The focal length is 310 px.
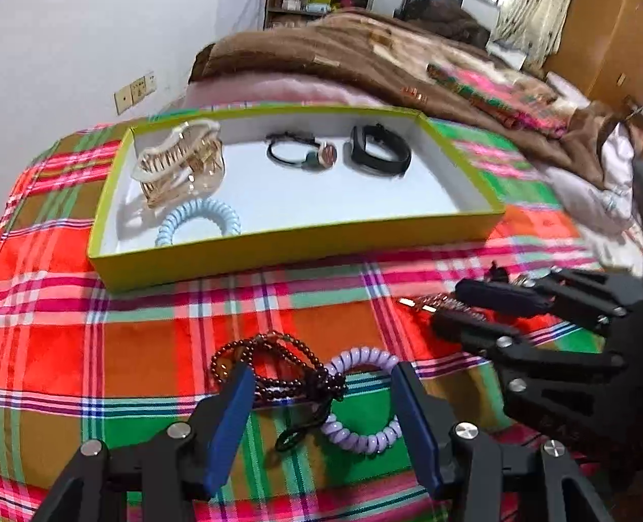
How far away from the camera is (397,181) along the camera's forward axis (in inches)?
10.01

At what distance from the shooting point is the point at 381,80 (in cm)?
48.0

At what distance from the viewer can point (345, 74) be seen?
1.380ft

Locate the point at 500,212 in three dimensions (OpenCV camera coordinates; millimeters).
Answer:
(133, -39, 205)

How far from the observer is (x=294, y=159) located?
25.4 centimetres

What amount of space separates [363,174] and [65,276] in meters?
0.237

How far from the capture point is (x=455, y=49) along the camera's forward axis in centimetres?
128.0

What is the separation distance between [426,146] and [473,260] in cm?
13.7

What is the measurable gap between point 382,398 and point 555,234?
263mm

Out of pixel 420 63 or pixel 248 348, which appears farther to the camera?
pixel 420 63

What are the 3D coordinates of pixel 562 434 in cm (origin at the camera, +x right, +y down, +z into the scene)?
(9.4, 6.4, 8.0)

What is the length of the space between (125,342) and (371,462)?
139 mm

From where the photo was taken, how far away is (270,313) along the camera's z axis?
164 millimetres

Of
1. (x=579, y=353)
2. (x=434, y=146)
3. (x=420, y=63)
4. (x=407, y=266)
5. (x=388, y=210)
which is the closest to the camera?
(x=579, y=353)

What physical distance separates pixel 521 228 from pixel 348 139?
18.6 cm

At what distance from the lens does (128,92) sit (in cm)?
87.3

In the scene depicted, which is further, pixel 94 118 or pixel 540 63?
pixel 540 63

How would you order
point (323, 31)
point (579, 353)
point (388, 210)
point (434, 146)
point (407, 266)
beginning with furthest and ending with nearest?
1. point (323, 31)
2. point (434, 146)
3. point (388, 210)
4. point (407, 266)
5. point (579, 353)

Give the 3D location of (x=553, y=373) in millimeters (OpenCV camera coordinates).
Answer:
(102, 46, 103)

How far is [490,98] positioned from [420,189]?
0.524 m

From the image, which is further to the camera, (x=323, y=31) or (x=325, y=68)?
(x=323, y=31)

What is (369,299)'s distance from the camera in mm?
178

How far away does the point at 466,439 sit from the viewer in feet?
0.207
